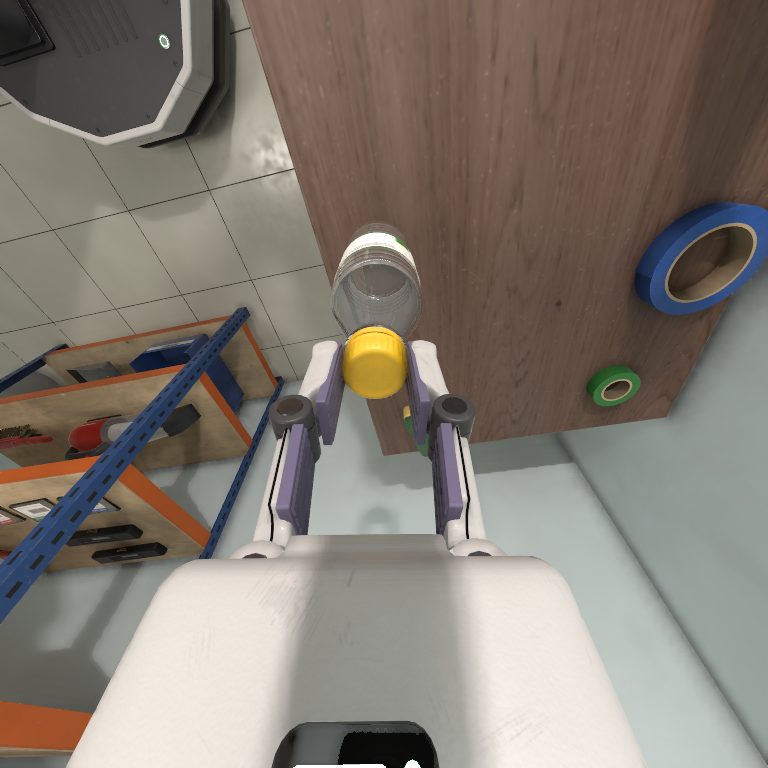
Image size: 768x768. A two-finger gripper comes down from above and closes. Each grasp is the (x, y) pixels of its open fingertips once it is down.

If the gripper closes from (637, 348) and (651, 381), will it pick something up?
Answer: No

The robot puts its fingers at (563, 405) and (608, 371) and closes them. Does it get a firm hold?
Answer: No

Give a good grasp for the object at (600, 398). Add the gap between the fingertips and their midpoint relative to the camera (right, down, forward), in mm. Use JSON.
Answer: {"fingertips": [[583, 400], [638, 365]], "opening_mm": 83, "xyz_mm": [335, 0, 440]}

